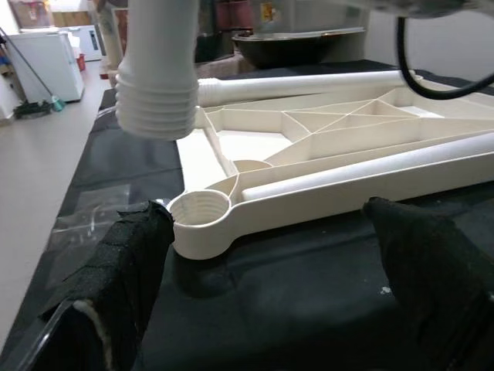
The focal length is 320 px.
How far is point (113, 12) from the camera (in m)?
1.07
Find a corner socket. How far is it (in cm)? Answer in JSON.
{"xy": [201, 209], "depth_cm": 26.6}
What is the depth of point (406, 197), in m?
0.30
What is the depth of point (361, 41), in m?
1.02
